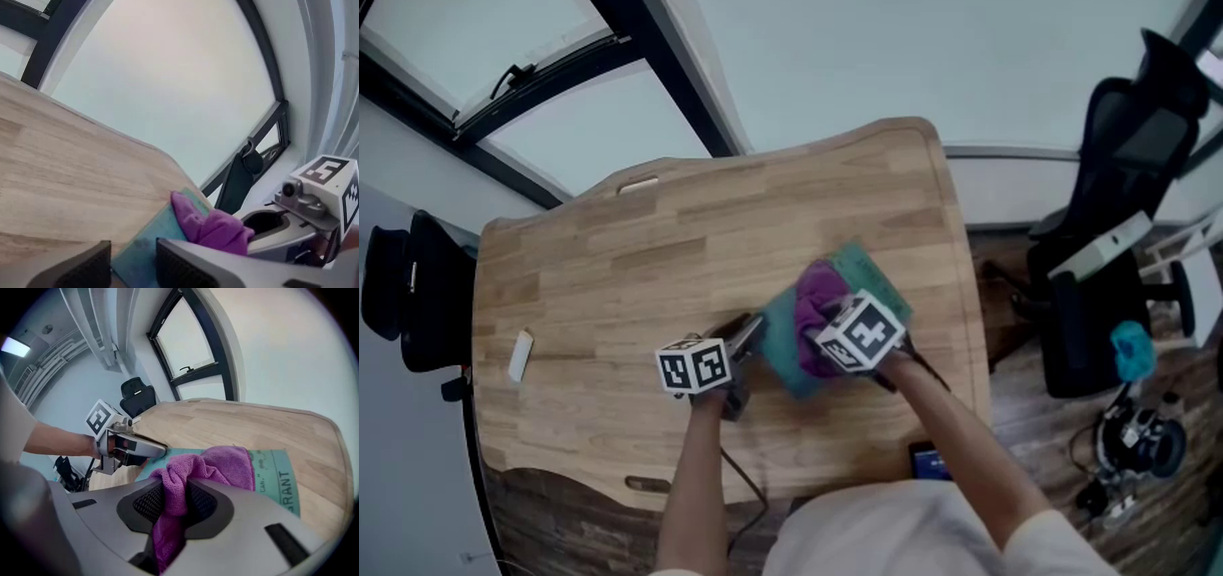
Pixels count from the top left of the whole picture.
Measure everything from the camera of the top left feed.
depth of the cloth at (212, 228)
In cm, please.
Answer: Around 14.0 cm.
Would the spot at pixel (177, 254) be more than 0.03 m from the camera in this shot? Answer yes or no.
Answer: Yes
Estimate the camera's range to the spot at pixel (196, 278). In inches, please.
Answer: About 2.4 in from the camera.
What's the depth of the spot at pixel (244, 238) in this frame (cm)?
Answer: Its depth is about 12.7 cm.
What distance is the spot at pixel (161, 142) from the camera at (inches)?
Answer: It's roughly 39.8 in from the lens.
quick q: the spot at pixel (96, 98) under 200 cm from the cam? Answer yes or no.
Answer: Yes
